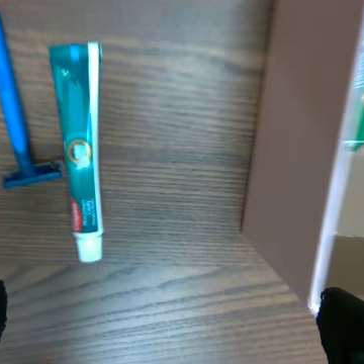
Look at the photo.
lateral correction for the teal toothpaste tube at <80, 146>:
left
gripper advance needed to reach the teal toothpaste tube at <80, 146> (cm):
13.0
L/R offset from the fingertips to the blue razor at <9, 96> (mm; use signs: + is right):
-95
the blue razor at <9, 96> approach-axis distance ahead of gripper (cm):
13.8
